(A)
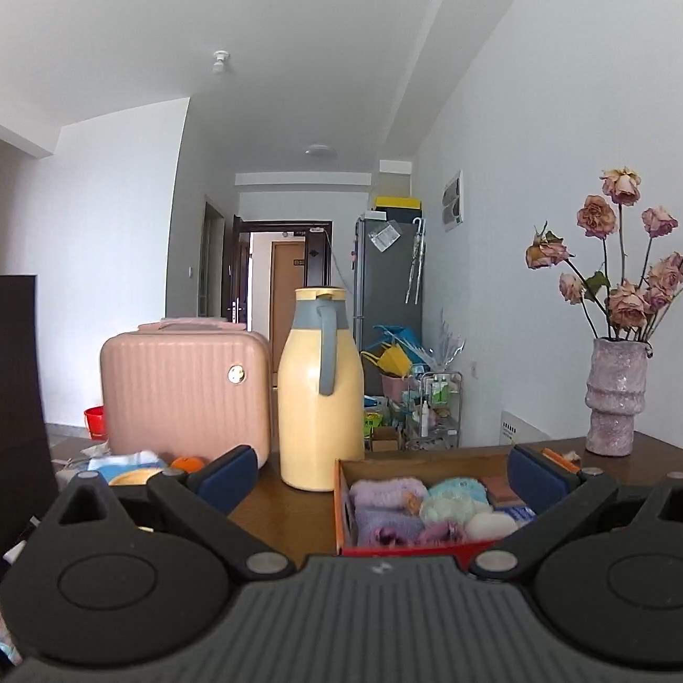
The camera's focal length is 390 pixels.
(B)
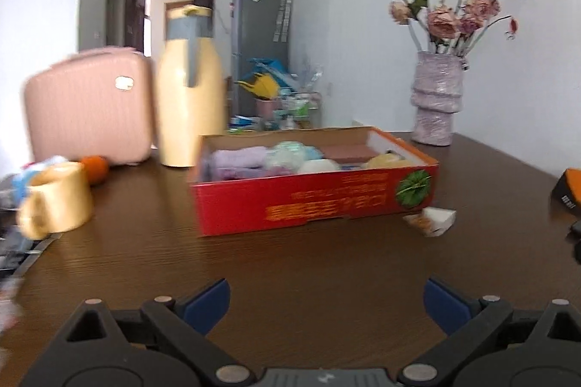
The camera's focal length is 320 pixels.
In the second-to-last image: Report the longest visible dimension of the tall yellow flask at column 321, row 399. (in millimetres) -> 310 mm
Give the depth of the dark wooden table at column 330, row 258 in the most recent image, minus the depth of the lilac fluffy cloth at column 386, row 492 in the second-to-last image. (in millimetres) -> -150 mm
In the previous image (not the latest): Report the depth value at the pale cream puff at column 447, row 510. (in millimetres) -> 399 mm
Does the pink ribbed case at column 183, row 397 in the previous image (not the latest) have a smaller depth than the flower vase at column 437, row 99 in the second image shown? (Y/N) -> Y
